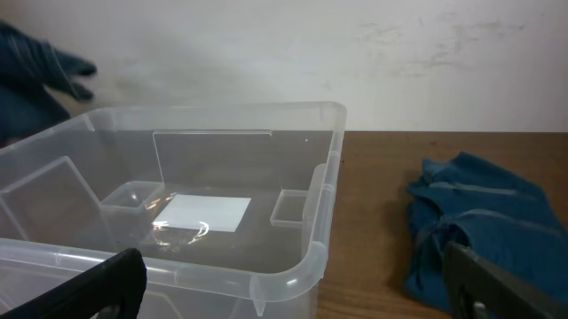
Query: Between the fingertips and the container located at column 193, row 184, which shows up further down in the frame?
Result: the fingertips
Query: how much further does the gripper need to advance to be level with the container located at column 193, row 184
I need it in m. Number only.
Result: 0.339
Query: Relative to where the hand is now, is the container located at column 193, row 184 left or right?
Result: left
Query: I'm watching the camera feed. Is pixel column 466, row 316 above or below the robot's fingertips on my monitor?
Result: below
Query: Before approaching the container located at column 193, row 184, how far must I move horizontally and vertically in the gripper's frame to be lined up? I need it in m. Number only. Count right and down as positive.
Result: (-0.146, 0.164)
